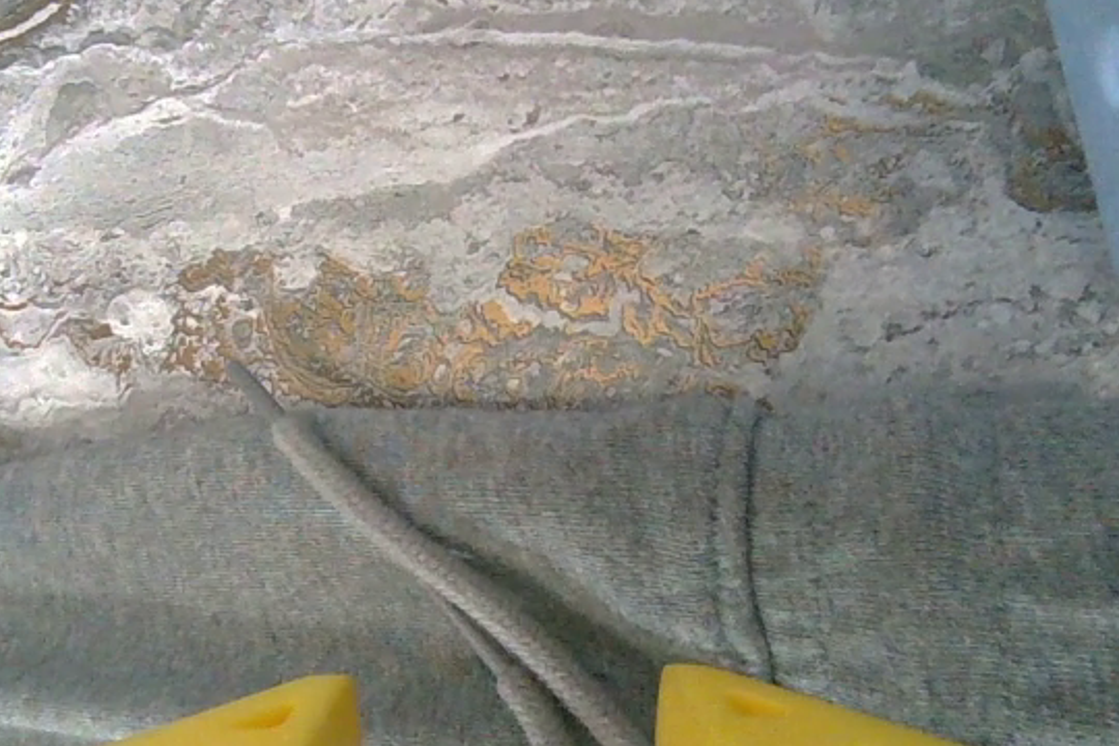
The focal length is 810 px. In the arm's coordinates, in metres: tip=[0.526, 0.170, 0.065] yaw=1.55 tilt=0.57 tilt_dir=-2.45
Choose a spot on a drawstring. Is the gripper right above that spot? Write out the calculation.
Drawstring: at (434, 568)
Going straight down, the gripper lands at: (580, 639)
Error right in the image ≈ -0.022 m
Error up in the image ≈ 0.010 m
Image right, in the arm's axes = (cos(yaw), sin(yaw)) = (cos(1.55), sin(1.55)) = (0.021, 1.000)
Image up, in the arm's axes = (-sin(yaw), cos(yaw)) = (-1.000, 0.021)
Move = error right * image right + error up * image up = -0.022 * (0.021, 1.000) + 0.010 * (-1.000, 0.021) = (-0.010, -0.022) m
Target = tip + move = (0.526, 0.170) + (-0.010, -0.022) = (0.516, 0.148) m
Distance to move = sqrt((-0.010)^2 + (-0.022)^2) = 0.024 m
Lined up (within 0.02 m)? 0.024 >= 0.02, so no
